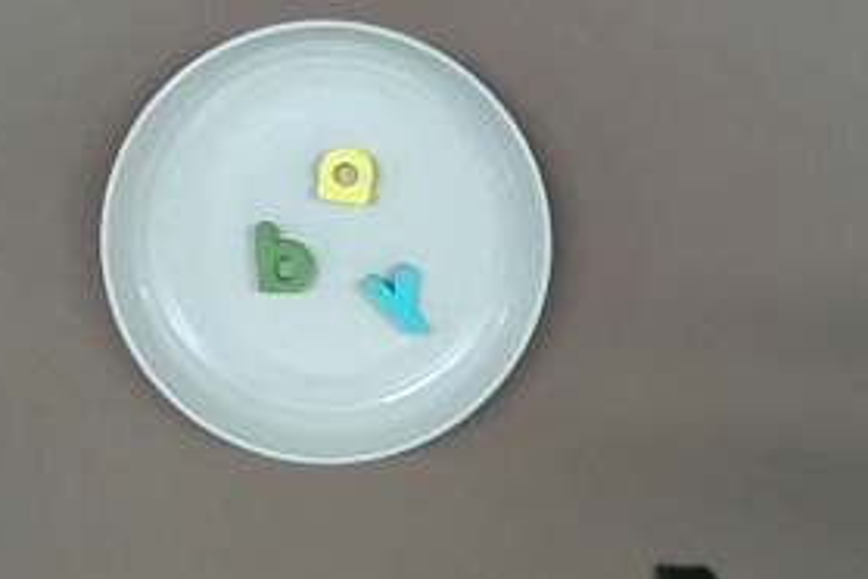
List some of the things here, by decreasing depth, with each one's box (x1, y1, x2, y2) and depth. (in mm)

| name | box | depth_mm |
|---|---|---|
| white plate | [100, 22, 551, 464] | 550 |
| green letter b | [252, 221, 314, 293] | 550 |

